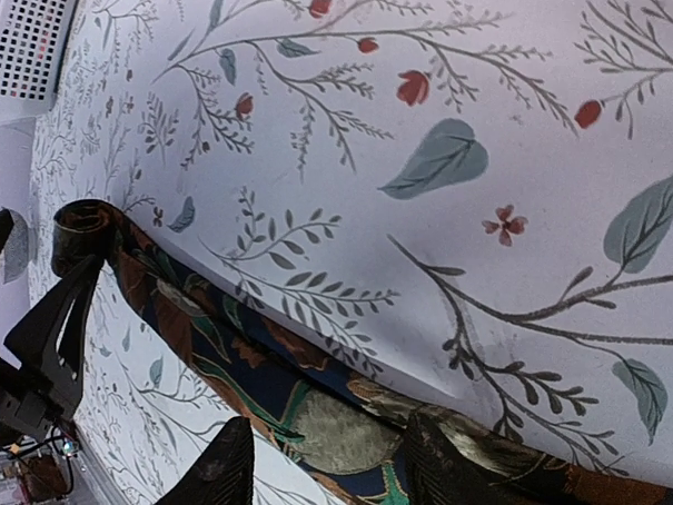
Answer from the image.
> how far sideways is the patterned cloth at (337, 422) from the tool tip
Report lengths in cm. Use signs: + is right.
0.3
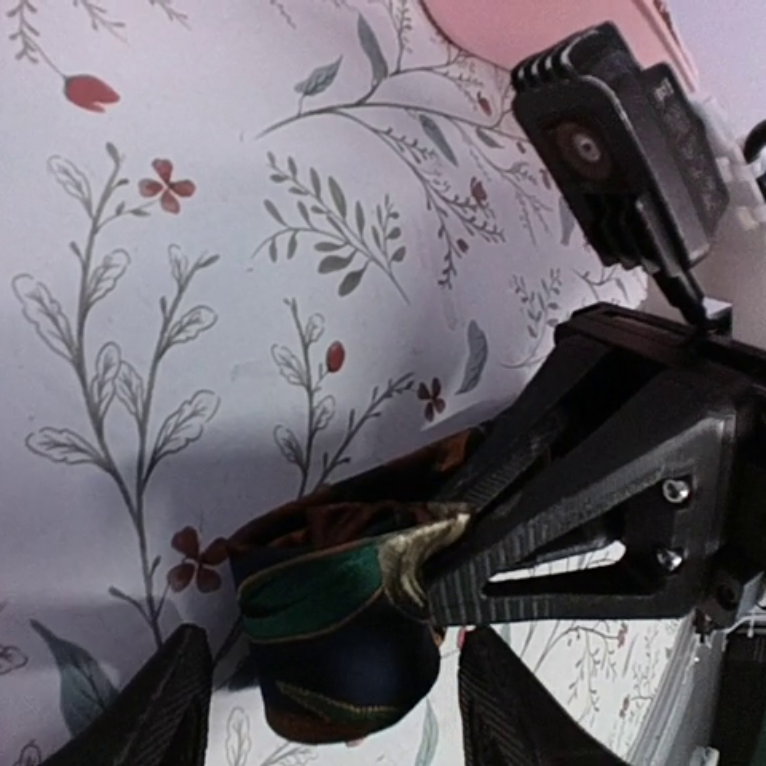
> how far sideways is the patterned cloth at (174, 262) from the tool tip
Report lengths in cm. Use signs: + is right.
-3.2
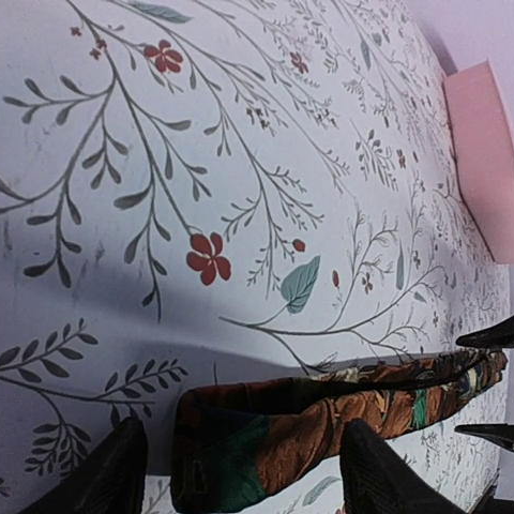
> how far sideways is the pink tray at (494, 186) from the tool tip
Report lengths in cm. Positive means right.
29.8
